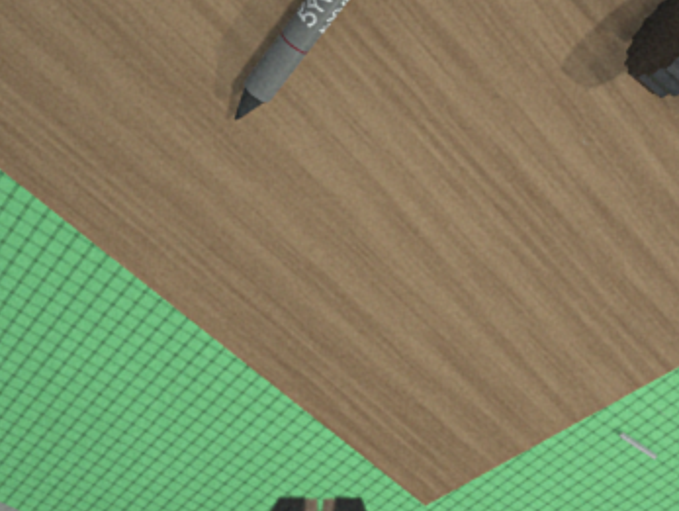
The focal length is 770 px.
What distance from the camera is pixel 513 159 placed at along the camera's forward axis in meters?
0.357

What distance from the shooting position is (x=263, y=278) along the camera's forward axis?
1.320 feet

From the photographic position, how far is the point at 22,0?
325 millimetres

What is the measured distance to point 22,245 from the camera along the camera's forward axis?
15.67 inches

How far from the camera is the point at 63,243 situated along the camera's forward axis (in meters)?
0.396

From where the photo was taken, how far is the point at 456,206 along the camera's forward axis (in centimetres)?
37.3

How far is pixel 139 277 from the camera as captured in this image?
0.405 metres
